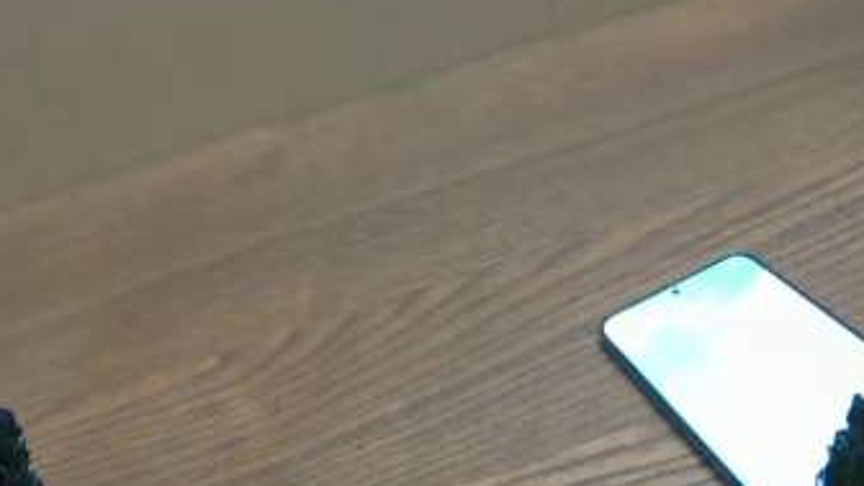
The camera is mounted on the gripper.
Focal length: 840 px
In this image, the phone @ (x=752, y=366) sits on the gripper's right.
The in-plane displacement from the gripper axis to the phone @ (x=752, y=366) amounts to 11 centimetres right and 13 centimetres down.
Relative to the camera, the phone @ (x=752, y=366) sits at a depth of 31 centimetres.
